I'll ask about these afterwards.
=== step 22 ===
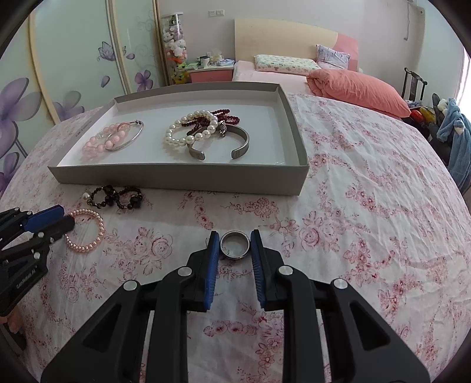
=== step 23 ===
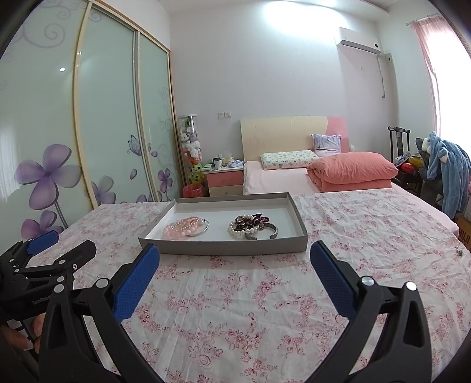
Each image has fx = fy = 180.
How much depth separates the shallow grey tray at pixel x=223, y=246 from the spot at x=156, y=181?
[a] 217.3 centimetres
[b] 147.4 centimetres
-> b
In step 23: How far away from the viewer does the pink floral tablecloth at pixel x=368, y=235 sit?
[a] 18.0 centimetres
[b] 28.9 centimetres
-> b
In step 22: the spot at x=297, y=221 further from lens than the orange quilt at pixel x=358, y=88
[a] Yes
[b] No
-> b
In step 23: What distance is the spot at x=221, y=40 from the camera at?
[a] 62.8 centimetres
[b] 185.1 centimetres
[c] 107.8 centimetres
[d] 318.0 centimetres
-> b
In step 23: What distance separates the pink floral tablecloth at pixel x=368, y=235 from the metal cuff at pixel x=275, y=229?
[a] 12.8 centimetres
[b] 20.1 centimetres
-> b
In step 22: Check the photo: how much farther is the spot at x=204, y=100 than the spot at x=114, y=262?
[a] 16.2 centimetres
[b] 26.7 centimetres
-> a
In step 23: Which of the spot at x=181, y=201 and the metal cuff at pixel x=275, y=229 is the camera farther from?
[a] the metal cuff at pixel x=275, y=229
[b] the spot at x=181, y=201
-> b
